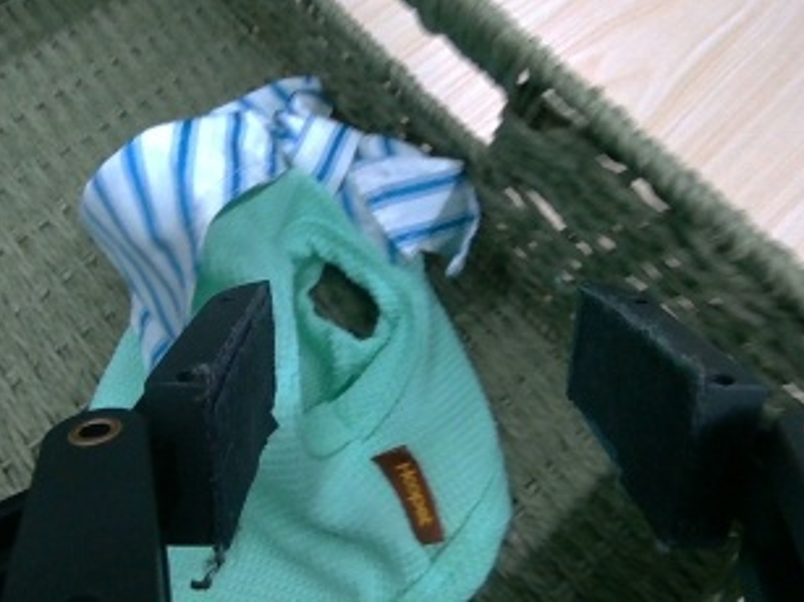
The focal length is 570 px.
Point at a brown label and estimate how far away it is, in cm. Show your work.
Pixel: (399, 464)
Edges: (389, 451), (440, 540)
Span in the image = √((440 - 389)² + (540 - 451)²) = 103 px
Physical span ≈ 3.1 cm
Distance from the camera = focal length · physical span / span in the image = 570 · 3.1 / 103 = 17.2 cm
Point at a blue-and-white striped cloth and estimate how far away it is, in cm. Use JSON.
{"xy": [375, 179], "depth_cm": 18.0}
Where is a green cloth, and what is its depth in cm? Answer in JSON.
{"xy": [381, 393], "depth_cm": 18.6}
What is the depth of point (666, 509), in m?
0.074
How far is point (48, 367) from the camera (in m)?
0.214
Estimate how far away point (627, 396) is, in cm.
8.3
